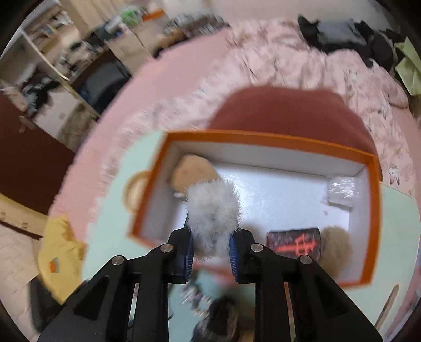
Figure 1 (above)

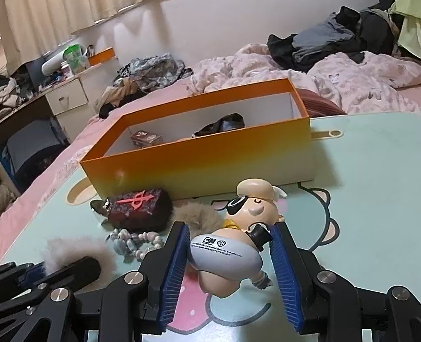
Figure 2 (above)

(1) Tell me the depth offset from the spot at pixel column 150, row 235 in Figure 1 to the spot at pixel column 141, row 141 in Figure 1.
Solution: 5.2 in
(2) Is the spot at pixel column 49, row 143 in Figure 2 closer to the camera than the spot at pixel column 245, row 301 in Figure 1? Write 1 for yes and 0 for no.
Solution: 0
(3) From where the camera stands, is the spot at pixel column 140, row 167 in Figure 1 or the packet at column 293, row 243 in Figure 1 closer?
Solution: the packet at column 293, row 243 in Figure 1
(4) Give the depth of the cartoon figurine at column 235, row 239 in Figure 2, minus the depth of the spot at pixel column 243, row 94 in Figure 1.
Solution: -6.4 in
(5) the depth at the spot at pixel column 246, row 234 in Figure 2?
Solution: 4.5 in
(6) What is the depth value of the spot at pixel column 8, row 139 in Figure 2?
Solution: 59.9 in
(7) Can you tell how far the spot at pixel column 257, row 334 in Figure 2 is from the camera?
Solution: 5.1 in
